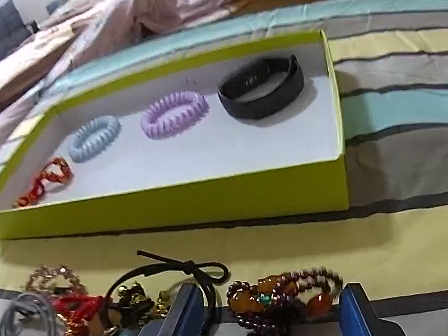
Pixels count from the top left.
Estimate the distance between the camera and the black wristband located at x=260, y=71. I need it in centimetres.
25.0cm from the camera.
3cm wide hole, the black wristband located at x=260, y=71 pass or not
no
